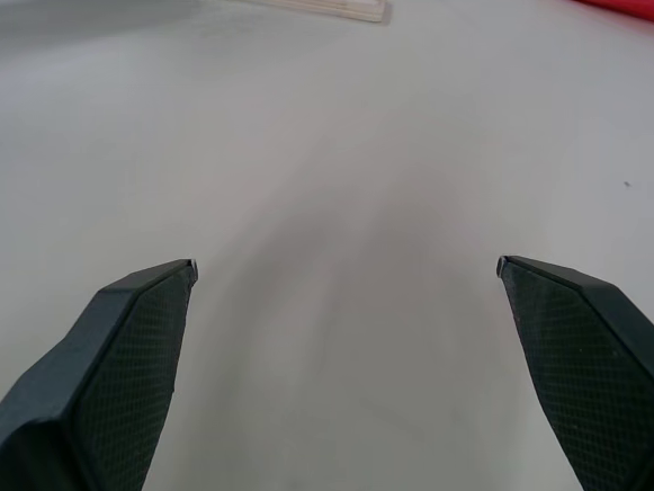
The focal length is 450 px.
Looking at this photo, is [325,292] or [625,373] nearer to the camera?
[625,373]

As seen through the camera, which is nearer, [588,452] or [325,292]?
[588,452]

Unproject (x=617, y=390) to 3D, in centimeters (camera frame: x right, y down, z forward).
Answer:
(4.2, 2.1, 6.4)

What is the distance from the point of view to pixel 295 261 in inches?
6.84

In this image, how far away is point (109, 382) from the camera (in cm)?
6.2

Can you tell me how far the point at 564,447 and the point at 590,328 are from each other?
0.073ft

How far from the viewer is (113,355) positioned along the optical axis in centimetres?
6.3

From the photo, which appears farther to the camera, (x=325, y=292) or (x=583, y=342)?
(x=325, y=292)

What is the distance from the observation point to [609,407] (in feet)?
0.22

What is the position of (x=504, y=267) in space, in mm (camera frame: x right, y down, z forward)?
(42, 5, 104)

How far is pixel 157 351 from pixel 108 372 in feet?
0.05

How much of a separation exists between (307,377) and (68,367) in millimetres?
85

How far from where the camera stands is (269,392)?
12.9 cm

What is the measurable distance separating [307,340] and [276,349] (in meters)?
0.01

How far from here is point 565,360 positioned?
3.04 inches

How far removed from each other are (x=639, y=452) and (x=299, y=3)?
39.2cm

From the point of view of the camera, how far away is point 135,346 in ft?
0.23

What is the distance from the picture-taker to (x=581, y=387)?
0.07m

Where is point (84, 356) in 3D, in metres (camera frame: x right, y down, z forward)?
(-0.033, 0.015, 0.061)

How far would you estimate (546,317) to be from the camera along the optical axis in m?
0.08

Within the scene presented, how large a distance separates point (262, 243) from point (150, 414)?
4.27 inches
